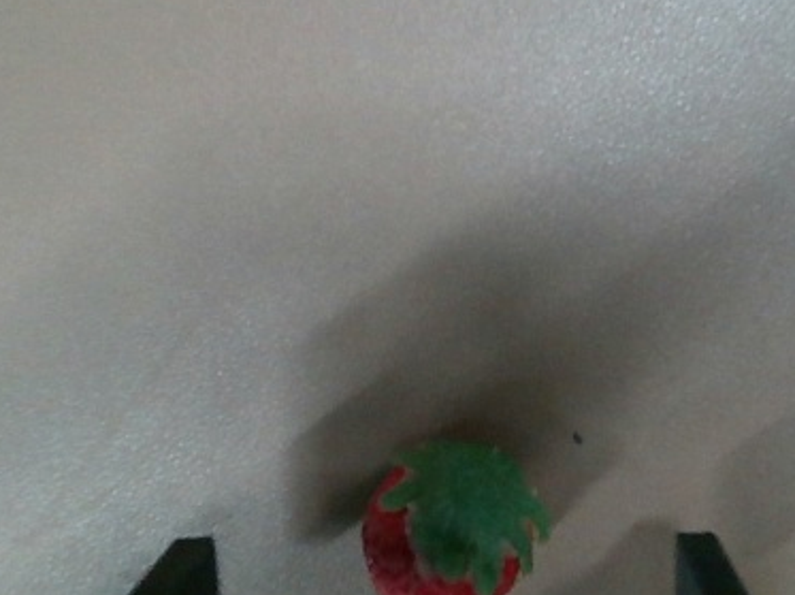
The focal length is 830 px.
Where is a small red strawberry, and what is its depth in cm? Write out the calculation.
Pixel: (457, 519)
Edge pixels: (380, 484), (516, 575)
Size in the image = √((516 − 380)² + (575 − 484)²) = 164 px
Physical size ≈ 2.9 cm
Depth = focal length × physical size ÷ size in the image = 830 × 2.9 ÷ 164 = 14.7 cm
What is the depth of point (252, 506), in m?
0.167
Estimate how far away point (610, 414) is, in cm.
16.0
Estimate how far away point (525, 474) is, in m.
0.162
